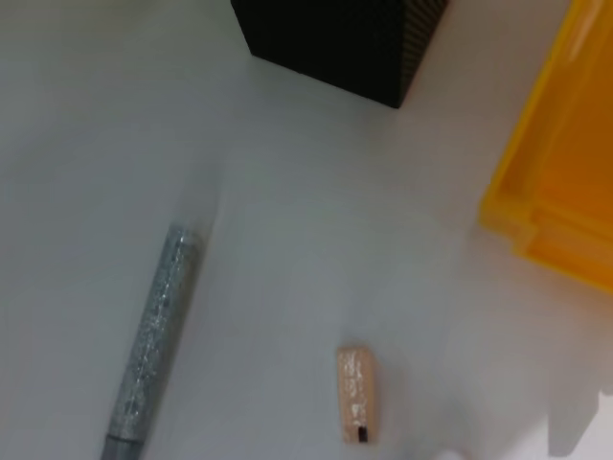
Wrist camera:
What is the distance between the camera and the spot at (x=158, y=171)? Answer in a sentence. In camera coordinates, the spot at (x=158, y=171) has a depth of 9.7in.
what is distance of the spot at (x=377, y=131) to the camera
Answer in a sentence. From the viewpoint of this photo, the spot at (x=377, y=131) is 9.4in away.
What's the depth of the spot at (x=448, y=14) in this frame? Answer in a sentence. The photo places the spot at (x=448, y=14) at a depth of 9.8in.
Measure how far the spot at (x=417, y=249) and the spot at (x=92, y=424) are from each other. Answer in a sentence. The real-world distance between the spot at (x=417, y=249) and the spot at (x=92, y=424) is approximately 5.5in.
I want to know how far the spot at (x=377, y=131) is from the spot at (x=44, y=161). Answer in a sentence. The estimated distance from the spot at (x=44, y=161) to the spot at (x=377, y=131) is 5.6in.
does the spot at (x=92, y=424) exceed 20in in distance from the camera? No
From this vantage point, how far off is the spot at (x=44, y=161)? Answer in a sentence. Along the camera's viewing axis, the spot at (x=44, y=161) is 9.9in out.
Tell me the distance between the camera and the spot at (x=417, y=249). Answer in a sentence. Relative to the camera, the spot at (x=417, y=249) sits at a depth of 8.9in.
